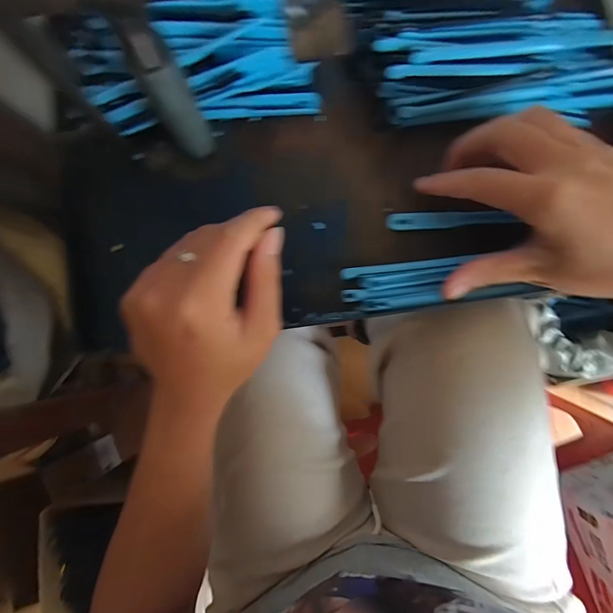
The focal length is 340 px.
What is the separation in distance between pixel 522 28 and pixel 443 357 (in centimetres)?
23.6

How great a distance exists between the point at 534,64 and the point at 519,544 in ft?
1.209

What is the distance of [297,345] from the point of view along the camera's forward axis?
12.78 inches

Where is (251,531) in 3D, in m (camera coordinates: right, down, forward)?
(-0.055, 0.227, 0.331)

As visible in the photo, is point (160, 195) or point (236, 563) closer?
point (160, 195)

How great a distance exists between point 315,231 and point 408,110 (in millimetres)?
100

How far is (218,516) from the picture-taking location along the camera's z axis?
1.059 feet

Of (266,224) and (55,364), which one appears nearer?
(266,224)

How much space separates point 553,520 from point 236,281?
38.4 centimetres

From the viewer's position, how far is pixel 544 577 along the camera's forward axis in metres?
0.301

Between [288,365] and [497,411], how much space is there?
7.08 inches

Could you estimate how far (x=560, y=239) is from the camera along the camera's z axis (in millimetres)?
175

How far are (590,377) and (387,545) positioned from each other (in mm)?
571

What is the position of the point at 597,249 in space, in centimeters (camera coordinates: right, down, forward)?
(14.7, -2.8, 16.9)

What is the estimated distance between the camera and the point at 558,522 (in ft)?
1.061

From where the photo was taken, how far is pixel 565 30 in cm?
23.0

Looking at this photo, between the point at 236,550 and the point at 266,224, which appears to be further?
the point at 236,550

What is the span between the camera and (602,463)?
507mm

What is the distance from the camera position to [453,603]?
0.684 feet

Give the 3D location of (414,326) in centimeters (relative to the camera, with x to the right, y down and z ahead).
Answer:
(9.1, 1.8, 28.4)

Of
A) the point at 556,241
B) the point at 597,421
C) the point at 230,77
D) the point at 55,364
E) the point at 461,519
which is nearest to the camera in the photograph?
the point at 556,241

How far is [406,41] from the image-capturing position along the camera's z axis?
0.722 feet

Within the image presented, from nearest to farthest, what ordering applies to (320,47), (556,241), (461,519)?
(320,47)
(556,241)
(461,519)
